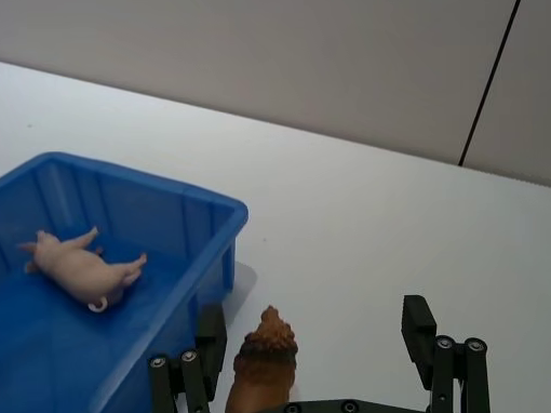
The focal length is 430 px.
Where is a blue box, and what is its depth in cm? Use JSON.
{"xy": [55, 387], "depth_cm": 25.8}
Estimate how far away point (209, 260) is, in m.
0.26
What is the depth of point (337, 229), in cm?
40.9
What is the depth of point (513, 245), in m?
0.41
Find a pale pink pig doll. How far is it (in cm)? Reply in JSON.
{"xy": [95, 283], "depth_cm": 29.2}
